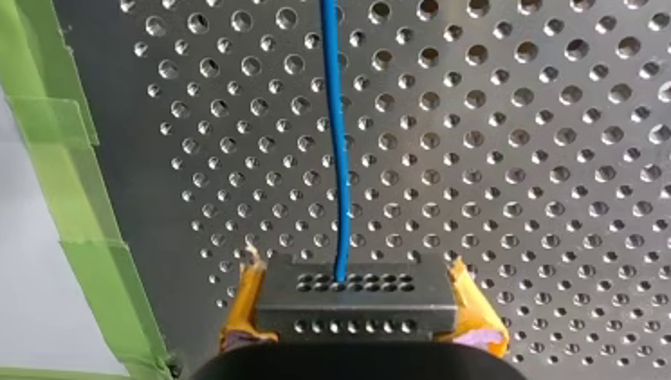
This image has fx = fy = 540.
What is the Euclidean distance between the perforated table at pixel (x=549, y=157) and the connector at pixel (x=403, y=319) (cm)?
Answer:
The distance is about 17cm.
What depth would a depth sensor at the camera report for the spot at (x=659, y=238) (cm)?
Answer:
About 27cm from the camera.
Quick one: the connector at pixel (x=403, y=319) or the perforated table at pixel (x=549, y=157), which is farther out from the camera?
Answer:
My answer is the perforated table.
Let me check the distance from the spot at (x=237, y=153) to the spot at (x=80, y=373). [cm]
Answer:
That's roughly 25cm.
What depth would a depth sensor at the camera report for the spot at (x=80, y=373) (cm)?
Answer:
About 41cm.
